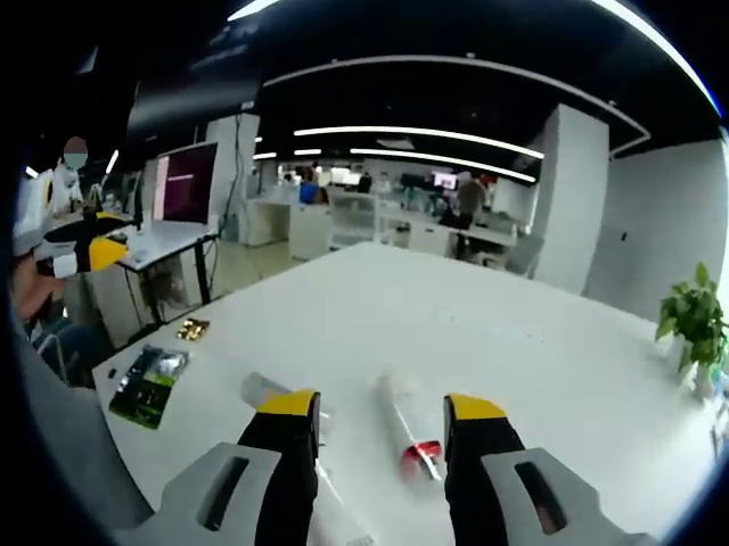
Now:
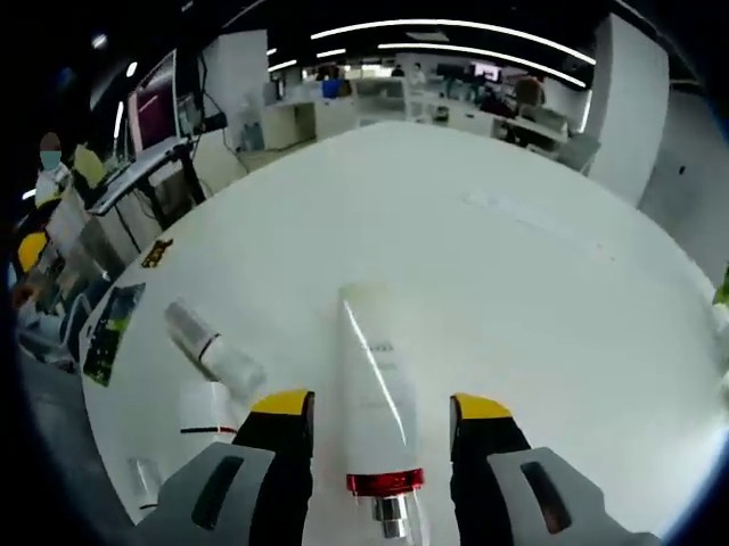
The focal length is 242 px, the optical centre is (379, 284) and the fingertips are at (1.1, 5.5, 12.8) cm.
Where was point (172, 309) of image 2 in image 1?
[253, 379]
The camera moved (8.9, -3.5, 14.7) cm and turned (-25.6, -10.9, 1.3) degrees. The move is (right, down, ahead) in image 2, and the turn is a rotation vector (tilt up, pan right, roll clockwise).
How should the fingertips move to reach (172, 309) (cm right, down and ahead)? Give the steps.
Same point in image 1: (253, 379)
Lens distortion: too large to triangulate
Estimated depth ≈ 15.9 cm
Right of the camera ≈ -18.8 cm
Down from the camera ≈ 2.3 cm
Offset = (right, down, depth) − fingertips = (-18.8, 2.3, 15.9) − (1.1, 5.5, 12.8) = (-19.9, -3.2, 3.1) cm
Would closing now pinch that exact spot? no
